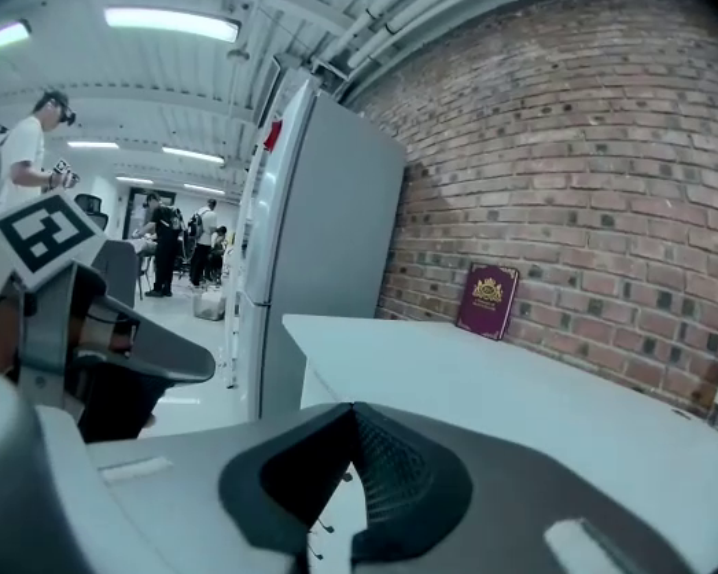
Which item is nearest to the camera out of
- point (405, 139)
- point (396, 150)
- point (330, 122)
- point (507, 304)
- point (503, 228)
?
point (507, 304)

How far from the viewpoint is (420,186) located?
908mm

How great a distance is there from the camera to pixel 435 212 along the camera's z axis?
82.8cm

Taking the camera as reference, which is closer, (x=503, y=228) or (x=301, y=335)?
(x=301, y=335)

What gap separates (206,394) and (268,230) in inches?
42.29

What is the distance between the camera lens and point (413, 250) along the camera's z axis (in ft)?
2.969

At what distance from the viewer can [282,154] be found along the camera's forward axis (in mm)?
628

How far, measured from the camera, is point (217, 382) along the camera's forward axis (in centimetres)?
109.5

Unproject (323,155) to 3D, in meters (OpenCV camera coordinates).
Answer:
(-0.127, -0.480, 0.688)

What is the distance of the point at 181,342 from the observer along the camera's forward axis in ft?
0.371

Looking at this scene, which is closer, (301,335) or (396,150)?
(301,335)

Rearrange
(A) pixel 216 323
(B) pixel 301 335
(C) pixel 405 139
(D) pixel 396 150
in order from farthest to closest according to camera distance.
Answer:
1. (A) pixel 216 323
2. (C) pixel 405 139
3. (D) pixel 396 150
4. (B) pixel 301 335

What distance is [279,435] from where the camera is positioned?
0.218 feet

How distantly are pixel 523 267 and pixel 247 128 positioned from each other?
156.68 inches

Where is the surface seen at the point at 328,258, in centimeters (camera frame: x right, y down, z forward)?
(-11.3, -10.7, 77.5)

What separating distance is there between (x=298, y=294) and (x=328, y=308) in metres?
0.140

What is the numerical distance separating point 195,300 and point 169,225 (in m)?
1.208

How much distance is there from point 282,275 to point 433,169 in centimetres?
79.5

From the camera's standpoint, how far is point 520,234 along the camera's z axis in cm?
55.1

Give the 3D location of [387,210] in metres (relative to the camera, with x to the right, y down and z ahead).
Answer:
(0.129, -0.340, 0.897)

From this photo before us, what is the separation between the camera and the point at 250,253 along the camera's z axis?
33.26 inches

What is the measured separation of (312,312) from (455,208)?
688mm

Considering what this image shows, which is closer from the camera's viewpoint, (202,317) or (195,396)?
(195,396)
